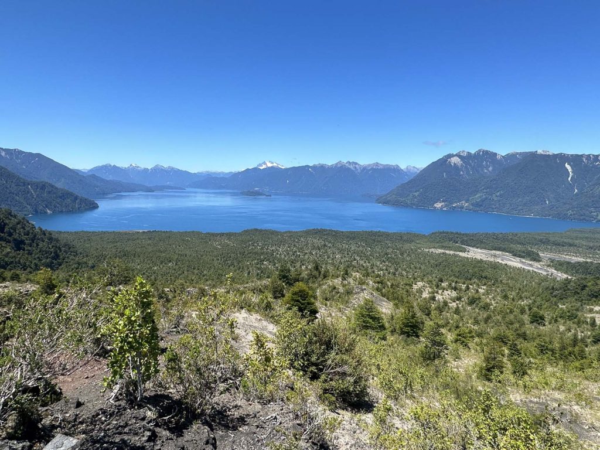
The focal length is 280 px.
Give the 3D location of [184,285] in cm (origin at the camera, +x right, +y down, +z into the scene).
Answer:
(-1920, 1011, 4647)

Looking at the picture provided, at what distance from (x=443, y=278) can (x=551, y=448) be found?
69.2 m

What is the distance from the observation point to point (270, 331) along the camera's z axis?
2688 centimetres

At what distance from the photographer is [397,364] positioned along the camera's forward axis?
1911 cm

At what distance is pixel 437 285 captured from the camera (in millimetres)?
62094

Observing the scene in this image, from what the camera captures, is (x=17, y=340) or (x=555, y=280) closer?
(x=17, y=340)

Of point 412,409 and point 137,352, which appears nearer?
point 137,352

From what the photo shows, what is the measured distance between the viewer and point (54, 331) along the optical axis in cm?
747

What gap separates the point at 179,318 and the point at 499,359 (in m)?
26.6

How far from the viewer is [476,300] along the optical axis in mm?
53312

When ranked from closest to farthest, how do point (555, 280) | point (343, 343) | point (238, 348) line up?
point (343, 343) → point (238, 348) → point (555, 280)

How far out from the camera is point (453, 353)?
29047mm

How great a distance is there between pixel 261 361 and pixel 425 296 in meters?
53.6

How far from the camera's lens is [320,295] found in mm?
46781

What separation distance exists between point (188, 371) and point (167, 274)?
208 feet

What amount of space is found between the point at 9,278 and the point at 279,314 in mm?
43872

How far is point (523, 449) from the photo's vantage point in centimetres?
757

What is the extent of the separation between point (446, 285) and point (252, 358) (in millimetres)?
63391

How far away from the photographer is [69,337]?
7207 mm

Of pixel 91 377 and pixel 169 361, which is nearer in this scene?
pixel 169 361

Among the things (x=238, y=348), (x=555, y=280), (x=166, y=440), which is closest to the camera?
(x=166, y=440)

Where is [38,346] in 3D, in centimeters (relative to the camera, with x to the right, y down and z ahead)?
(-651, 303, 693)

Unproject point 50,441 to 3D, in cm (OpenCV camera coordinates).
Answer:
(-647, 560, 721)
